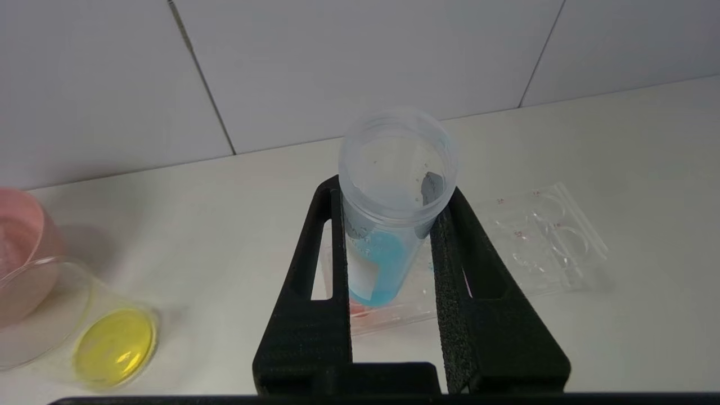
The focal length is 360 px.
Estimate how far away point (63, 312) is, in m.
0.371
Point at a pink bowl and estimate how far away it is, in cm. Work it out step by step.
Position in the image: (26, 217)
Edges: (32, 196), (32, 311)
Size in pixels = 311 − 196 = 115 px
True size ≈ 10.9 cm
Distance = focal length × true size / size in pixels = 360 × 10.9 / 115 = 34.1 cm
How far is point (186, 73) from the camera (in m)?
0.371
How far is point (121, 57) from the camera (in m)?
0.343
